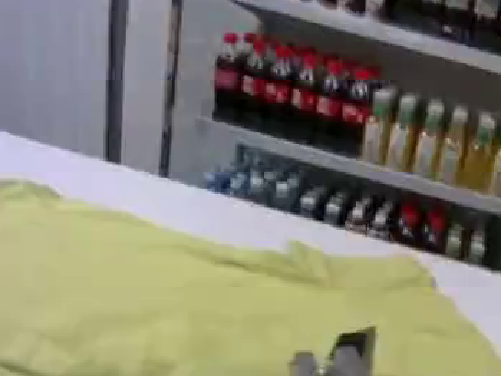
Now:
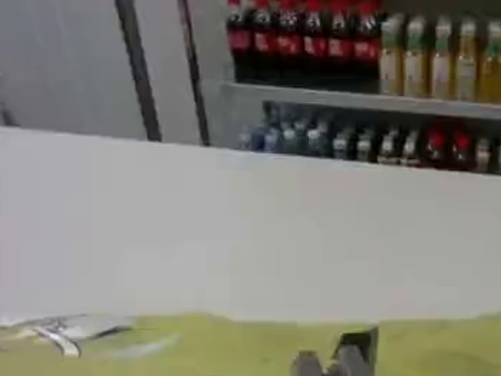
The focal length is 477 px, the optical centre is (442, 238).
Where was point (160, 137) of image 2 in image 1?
[119, 159]
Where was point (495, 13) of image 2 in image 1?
[488, 106]
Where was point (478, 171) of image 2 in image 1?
[448, 256]
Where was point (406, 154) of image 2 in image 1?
[376, 225]
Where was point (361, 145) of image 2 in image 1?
[329, 207]
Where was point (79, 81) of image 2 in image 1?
[47, 87]
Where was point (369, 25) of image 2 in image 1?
[362, 91]
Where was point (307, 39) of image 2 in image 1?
[296, 92]
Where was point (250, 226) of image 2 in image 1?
[170, 274]
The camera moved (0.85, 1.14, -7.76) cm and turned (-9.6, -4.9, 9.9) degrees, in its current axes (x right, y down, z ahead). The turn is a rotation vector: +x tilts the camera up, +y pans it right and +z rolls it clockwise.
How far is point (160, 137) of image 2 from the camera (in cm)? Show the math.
Match in image 1: (119, 159)
Lens distortion: small
Without the rotation = (119, 159) rotated by (9.6, 4.9, -9.9) degrees = (151, 134)
Shift in x = 151 - 160 = -9 px, too small to triangulate
Estimated depth ≈ 208.5 cm
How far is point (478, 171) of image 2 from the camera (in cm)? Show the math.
Match in image 1: (448, 256)
Lens distortion: small
Without the rotation = (448, 256) rotated by (9.6, 4.9, -9.9) degrees = (485, 171)
Shift in x = 485 - 478 = 7 px, too small to triangulate
Estimated depth ≈ 142.0 cm
